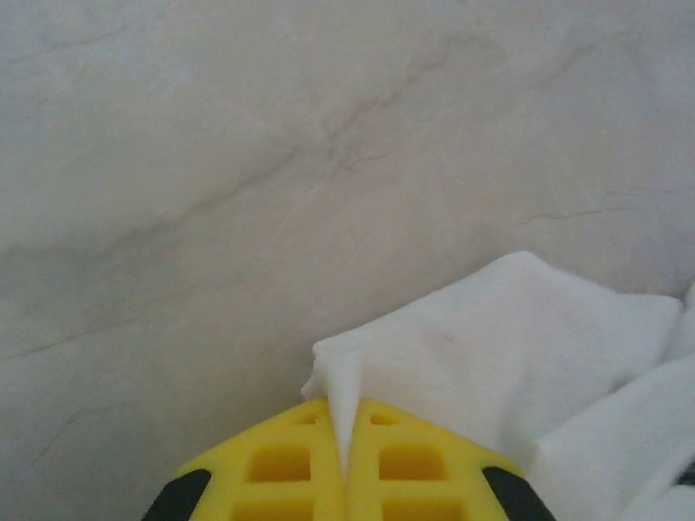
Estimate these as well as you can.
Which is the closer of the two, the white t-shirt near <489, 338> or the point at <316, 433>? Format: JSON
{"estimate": "point at <316, 433>"}
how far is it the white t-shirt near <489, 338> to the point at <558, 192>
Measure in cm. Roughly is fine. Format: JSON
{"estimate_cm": 7}
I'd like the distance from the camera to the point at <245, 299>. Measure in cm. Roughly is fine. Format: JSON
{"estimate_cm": 9}
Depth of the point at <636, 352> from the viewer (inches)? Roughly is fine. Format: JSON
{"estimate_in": 5}
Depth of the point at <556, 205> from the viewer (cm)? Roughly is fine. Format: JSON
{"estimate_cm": 15}
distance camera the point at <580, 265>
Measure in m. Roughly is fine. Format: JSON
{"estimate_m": 0.15}
